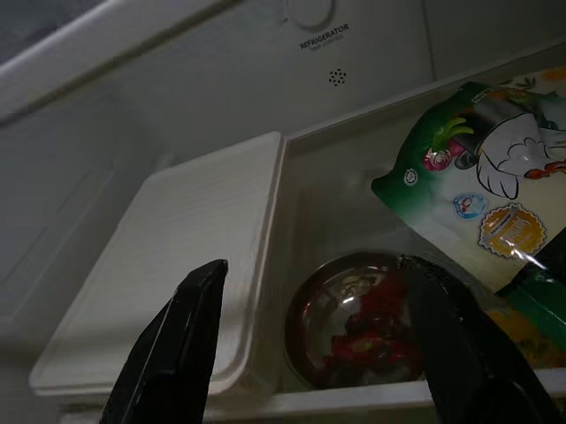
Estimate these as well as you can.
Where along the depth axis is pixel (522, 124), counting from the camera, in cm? Around 19.7 centimeters
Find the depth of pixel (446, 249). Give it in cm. Around 17.6 centimeters
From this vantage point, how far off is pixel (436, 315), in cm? Around 8.4 centimeters
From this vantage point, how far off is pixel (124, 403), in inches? Around 2.5 inches
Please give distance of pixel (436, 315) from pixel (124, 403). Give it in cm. Around 6.8 centimeters
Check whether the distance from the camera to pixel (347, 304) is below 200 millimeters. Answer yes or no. No
